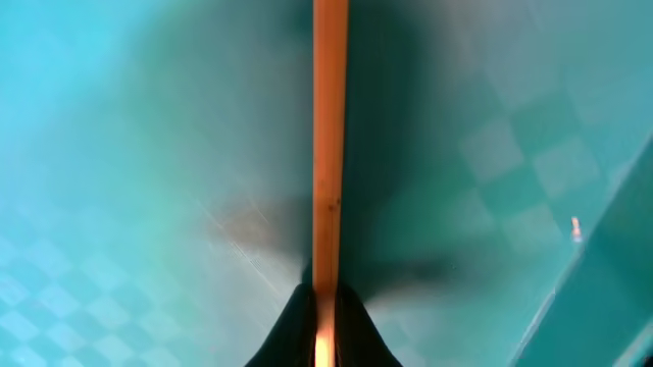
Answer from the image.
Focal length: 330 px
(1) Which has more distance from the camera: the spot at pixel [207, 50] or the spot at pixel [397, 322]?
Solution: My answer is the spot at pixel [397, 322].
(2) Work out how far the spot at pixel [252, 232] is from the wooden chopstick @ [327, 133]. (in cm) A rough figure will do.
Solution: Somewhere around 4 centimeters.
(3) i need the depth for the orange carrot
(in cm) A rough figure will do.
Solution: I can't spot any orange carrot.
